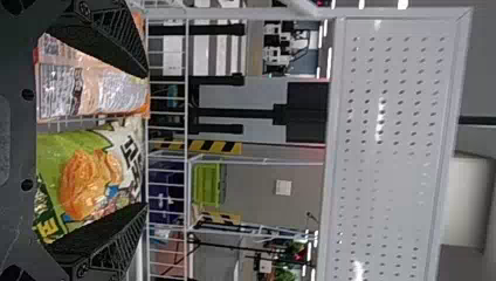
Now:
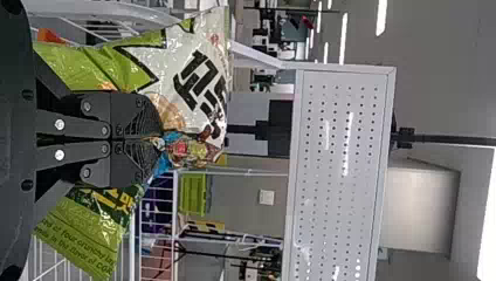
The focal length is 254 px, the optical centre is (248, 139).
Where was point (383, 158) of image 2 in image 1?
[449, 129]
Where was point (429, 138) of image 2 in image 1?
[469, 120]
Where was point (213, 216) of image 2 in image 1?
[228, 207]
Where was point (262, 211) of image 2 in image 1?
[279, 201]
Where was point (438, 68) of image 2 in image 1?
[470, 46]
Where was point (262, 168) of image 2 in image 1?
[279, 157]
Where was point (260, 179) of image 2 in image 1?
[276, 169]
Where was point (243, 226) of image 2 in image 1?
[258, 217]
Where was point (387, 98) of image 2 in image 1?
[458, 51]
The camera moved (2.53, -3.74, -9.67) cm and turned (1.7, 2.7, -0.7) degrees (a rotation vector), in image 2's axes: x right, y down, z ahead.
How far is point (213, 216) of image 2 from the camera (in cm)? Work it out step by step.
Same point in image 1: (228, 207)
Lens distortion: small
Without the rotation = (228, 207) rotated by (-1.7, -2.7, 0.7) degrees = (215, 215)
Disparity in x = 215 - 213 = 2 px, too small to triangulate
Estimated depth ≈ 231.5 cm
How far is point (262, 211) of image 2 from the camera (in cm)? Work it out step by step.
Same point in image 1: (279, 201)
Lens distortion: small
Without the rotation = (279, 201) rotated by (-1.7, -2.7, 0.7) degrees = (266, 209)
Disparity in x = 266 - 262 = 4 px, too small to triangulate
Estimated depth ≈ 223.2 cm
